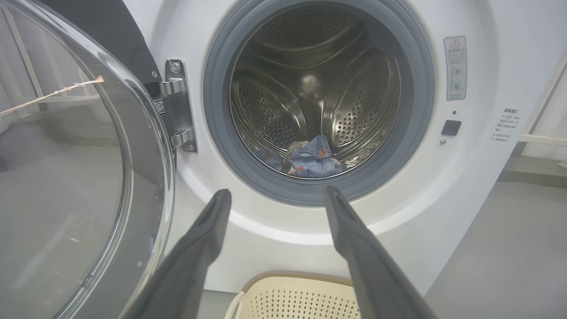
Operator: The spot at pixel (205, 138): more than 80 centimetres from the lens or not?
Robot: No.
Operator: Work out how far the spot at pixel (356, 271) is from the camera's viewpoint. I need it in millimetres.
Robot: 72 millimetres.
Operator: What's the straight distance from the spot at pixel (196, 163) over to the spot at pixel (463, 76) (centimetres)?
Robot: 43.1 centimetres.
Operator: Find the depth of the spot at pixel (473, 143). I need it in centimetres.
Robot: 30.9 centimetres.
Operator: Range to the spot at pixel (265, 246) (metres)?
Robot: 0.472 metres.
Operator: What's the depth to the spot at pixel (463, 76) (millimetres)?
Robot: 274 millimetres.
